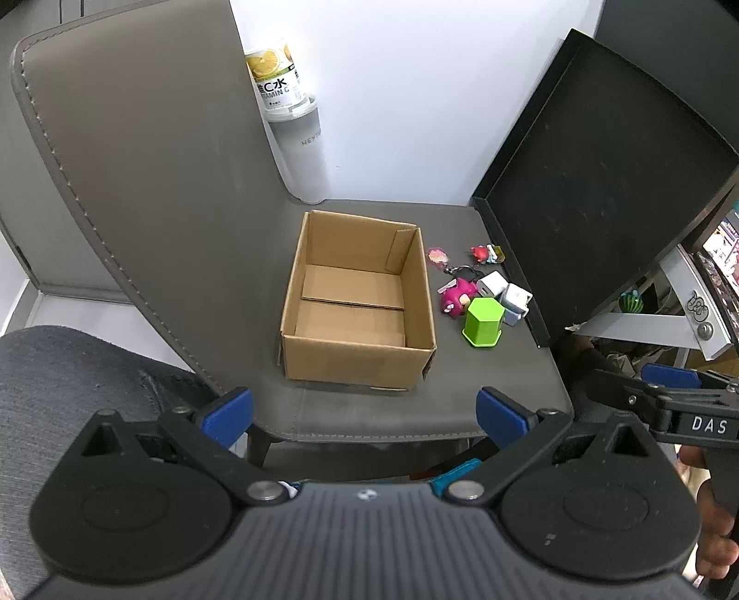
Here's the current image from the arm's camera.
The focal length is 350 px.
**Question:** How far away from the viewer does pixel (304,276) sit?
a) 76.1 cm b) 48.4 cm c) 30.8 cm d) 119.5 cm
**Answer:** b

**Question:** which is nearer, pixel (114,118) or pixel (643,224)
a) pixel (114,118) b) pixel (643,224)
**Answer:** a

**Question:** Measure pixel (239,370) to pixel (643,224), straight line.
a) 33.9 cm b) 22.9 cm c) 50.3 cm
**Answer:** c

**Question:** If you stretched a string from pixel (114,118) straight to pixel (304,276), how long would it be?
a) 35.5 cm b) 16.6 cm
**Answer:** a

